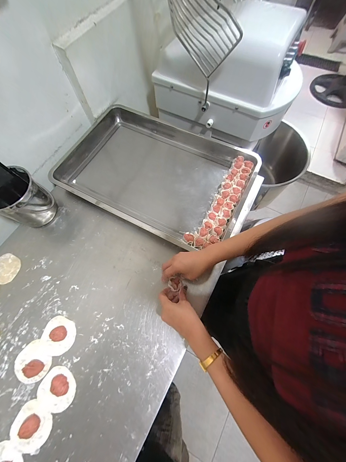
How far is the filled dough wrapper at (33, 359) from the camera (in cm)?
42.5
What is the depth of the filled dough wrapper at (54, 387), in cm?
40.2
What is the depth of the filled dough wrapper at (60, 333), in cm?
43.9
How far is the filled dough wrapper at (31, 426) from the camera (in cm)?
37.7
